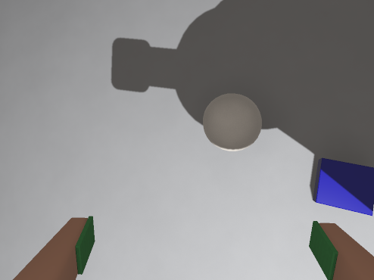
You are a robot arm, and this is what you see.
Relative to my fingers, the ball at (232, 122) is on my right.
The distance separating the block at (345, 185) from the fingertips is 18.8cm.
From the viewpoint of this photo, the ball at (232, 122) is 26.9cm away.
